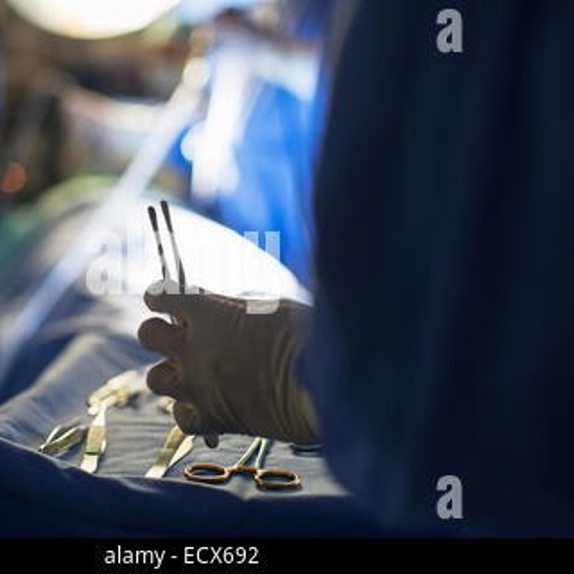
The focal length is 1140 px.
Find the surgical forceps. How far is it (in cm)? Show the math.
Location: (180, 273)
Endpoints: (162, 201), (212, 447)
Size in the image = √((212 - 162)² + (447 - 201)²) = 251 px
Actual size ≈ 15.0 cm
Depth = focal length × actual size / size in the image = 1140 × 15.0 / 251 = 68.1 cm
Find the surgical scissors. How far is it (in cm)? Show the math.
Location: (243, 469)
Endpoints: (185, 470), (300, 479)
Size in the image = √((300 - 185)² + (479 - 470)²) = 115 px
Actual size ≈ 6.9 cm
Depth = focal length × actual size / size in the image = 1140 × 6.9 / 115 = 68.4 cm
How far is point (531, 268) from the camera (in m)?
0.514
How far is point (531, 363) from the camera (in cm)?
51.4
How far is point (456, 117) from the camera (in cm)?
51.3
